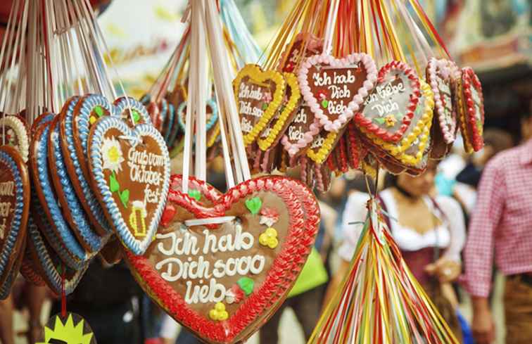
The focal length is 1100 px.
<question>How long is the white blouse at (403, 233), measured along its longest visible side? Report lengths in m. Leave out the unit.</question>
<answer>0.39</answer>
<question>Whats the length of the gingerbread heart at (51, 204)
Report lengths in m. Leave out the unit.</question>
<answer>0.20</answer>
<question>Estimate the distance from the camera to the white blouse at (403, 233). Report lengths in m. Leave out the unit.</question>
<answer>3.43</answer>
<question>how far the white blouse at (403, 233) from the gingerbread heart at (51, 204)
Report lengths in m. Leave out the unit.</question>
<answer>2.07</answer>
